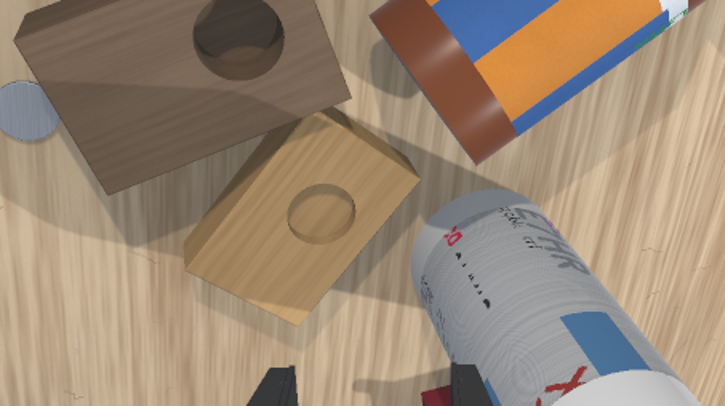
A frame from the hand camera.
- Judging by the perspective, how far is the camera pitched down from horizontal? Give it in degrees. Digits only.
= 60
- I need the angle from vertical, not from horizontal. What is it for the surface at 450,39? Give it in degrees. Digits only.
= 50
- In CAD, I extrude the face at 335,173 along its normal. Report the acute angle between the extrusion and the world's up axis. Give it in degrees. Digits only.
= 0
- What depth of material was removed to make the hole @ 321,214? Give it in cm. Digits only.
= 0.5
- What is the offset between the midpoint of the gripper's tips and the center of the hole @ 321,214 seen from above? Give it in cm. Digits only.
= 2.1
